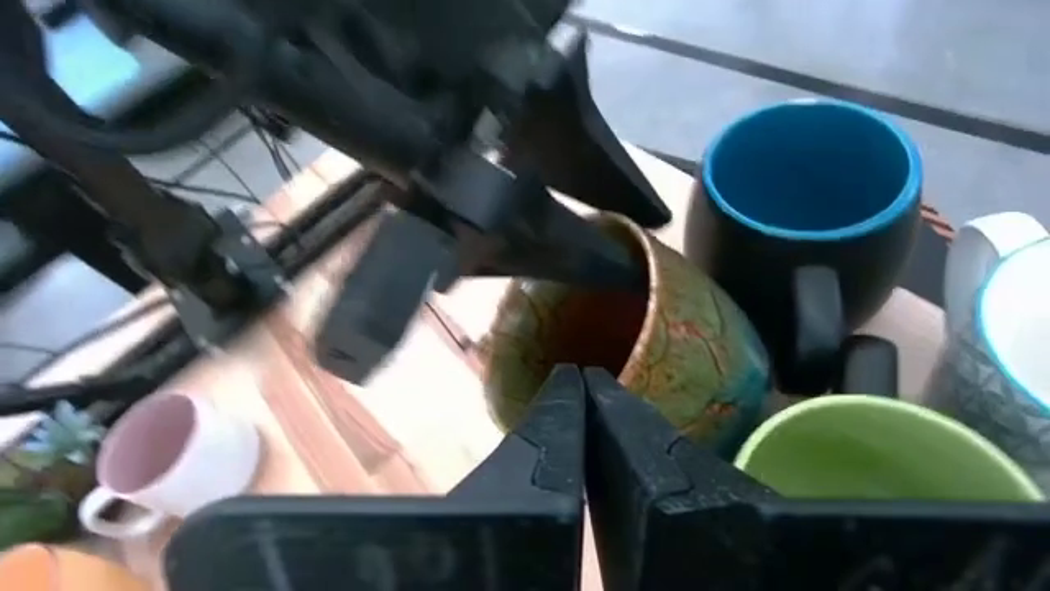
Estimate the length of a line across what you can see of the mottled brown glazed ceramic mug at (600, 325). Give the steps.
True size ≈ 10.7 cm
Edges: (497, 313), (761, 346)
Apparent size = sqrt((761 - 497)^2 + (346 - 313)^2) = 266 px
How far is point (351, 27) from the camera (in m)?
0.152
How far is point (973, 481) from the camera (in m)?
0.161
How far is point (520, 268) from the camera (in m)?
0.194
